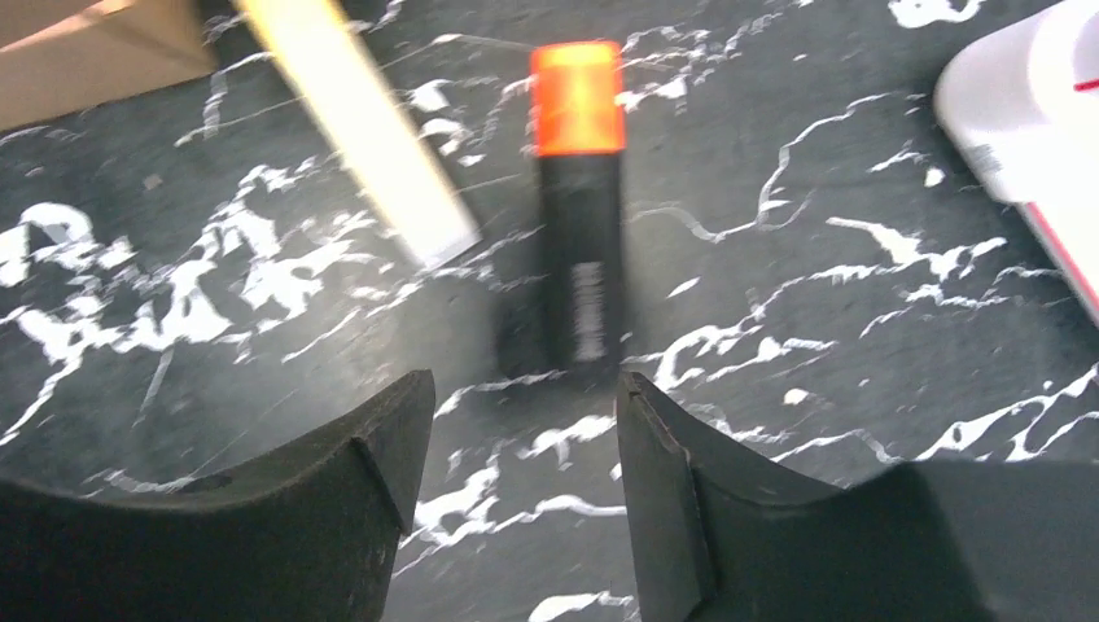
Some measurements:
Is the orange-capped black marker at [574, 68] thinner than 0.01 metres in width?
no

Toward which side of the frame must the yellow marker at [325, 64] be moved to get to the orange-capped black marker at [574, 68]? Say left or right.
right

